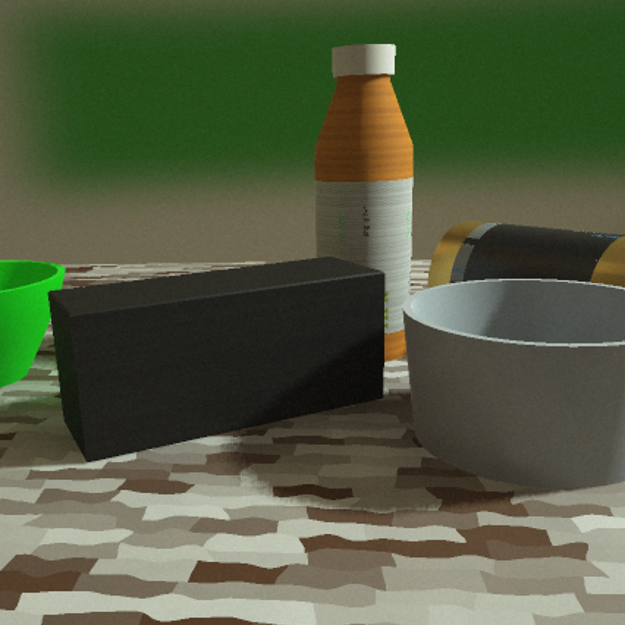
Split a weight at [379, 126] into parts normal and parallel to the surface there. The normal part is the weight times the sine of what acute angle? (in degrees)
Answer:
21°
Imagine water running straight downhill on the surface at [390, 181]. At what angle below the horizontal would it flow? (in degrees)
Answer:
89°
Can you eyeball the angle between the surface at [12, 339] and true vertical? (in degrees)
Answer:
27°
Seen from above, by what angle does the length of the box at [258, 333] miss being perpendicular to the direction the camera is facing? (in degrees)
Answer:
28°
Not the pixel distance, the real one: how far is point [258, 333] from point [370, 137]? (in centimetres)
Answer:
11.9 centimeters
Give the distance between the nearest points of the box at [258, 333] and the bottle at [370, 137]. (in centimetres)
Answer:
1.4 centimeters
